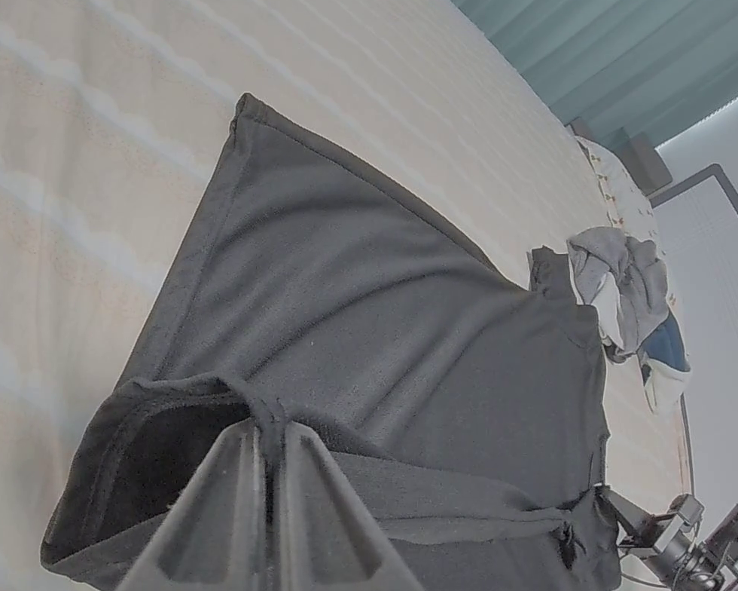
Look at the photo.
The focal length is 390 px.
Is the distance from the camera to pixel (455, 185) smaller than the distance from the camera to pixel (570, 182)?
Yes
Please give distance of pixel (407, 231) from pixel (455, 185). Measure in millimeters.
155
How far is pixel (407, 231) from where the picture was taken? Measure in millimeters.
330
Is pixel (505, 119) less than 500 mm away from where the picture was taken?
No
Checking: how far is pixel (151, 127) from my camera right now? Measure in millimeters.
193
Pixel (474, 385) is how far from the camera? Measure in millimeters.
336
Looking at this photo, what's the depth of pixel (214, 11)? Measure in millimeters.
263
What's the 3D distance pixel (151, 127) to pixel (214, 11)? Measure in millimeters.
162
